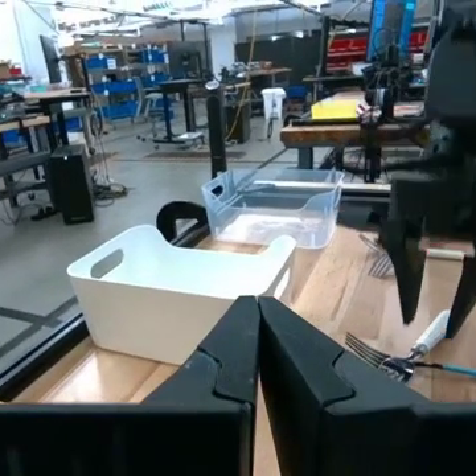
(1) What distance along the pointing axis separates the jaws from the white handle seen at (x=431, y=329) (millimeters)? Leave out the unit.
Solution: 252
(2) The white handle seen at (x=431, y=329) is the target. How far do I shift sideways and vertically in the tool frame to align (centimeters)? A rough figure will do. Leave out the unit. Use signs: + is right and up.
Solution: (+19, -16)
